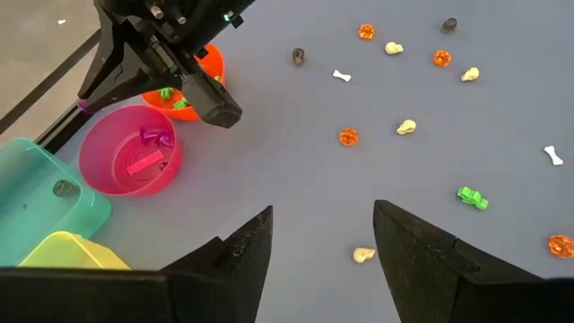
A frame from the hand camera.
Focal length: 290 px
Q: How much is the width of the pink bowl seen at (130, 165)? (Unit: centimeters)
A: 12
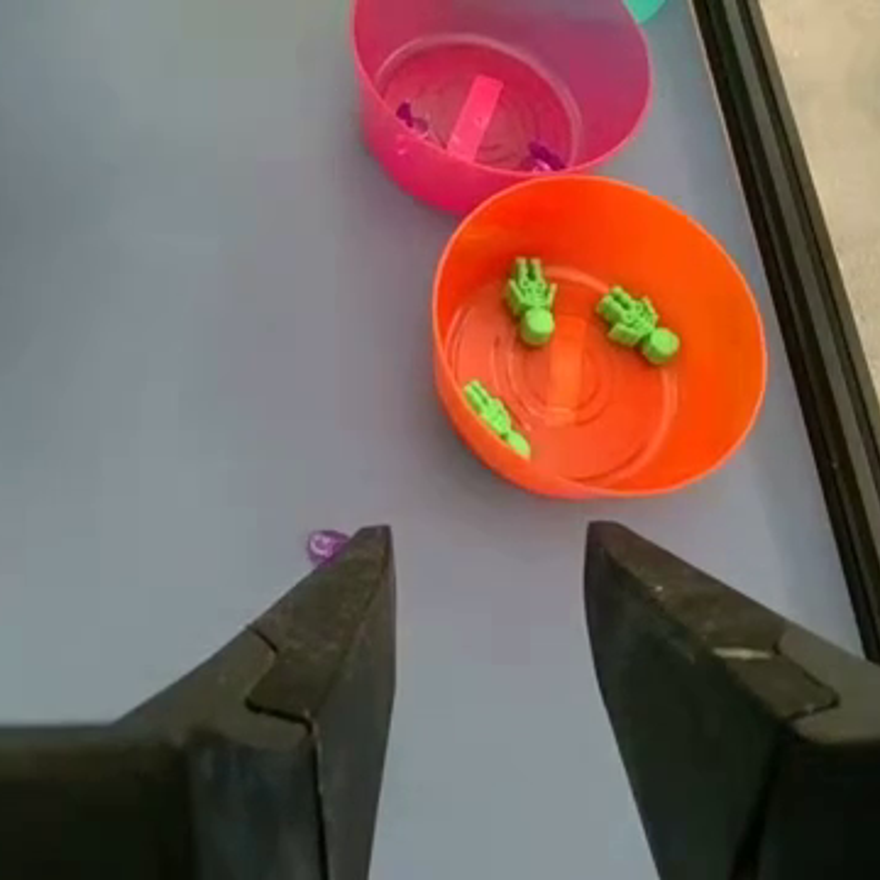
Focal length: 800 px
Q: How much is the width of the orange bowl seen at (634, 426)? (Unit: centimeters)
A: 12
